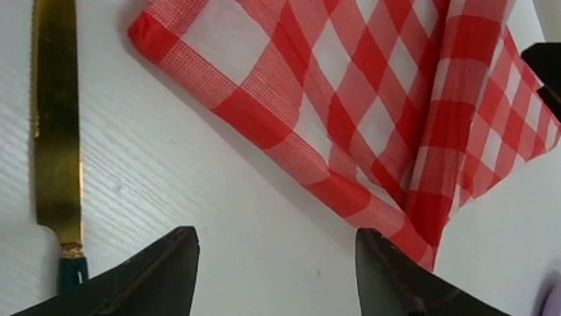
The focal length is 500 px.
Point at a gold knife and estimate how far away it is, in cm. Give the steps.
Location: (58, 161)
Endpoints: (32, 117), (77, 115)
Size in the image = sqrt((77 - 32)^2 + (117 - 115)^2) = 45 px
Physical size ≈ 1.5 cm
Distance from the camera = focal length * physical size / size in the image = 500 * 1.5 / 45 = 16.7 cm
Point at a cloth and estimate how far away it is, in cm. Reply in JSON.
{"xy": [329, 14], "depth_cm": 26.6}
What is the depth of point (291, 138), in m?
0.231
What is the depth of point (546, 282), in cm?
63.2
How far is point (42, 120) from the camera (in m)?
0.175
